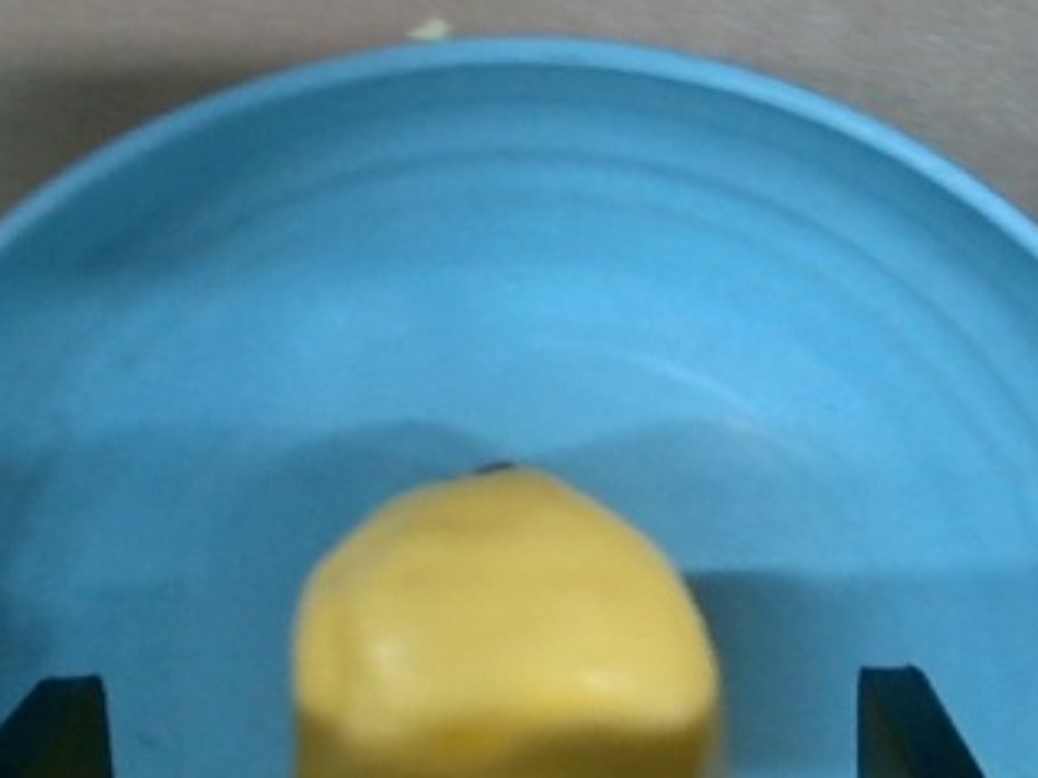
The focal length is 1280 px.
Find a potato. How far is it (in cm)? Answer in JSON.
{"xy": [514, 727], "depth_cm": 12.3}
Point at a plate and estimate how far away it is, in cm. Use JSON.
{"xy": [497, 270], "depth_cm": 16.6}
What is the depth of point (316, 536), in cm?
17.1
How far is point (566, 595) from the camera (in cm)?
12.9
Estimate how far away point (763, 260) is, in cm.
16.4
